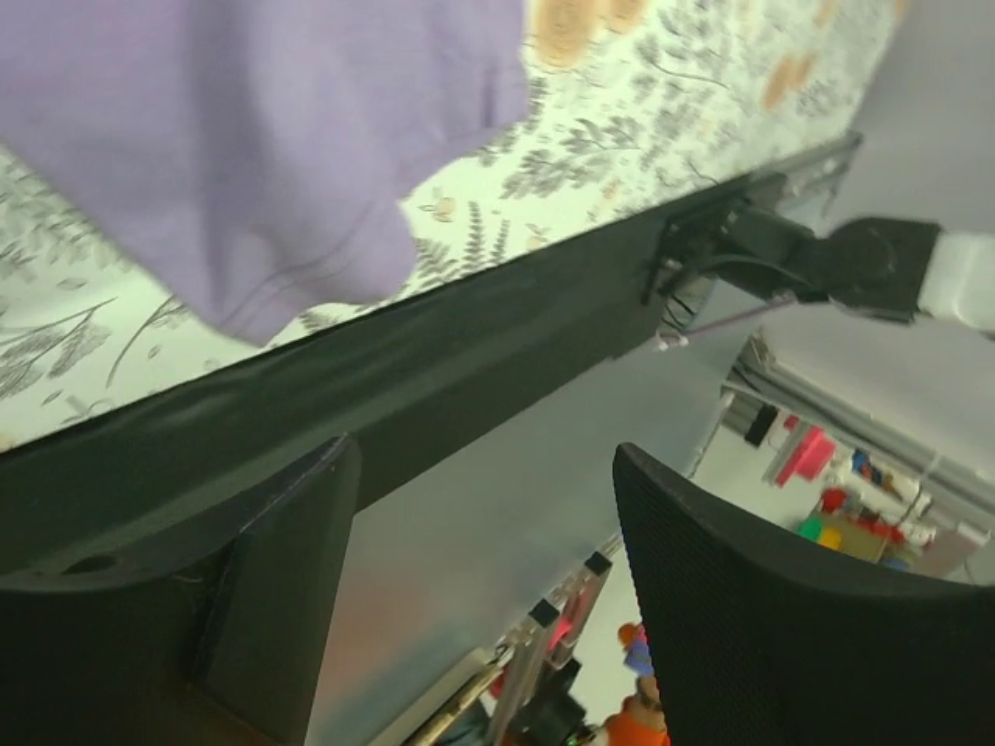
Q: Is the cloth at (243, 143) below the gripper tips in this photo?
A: No
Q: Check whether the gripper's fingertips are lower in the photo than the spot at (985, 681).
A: No
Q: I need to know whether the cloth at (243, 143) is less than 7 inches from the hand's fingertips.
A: Yes
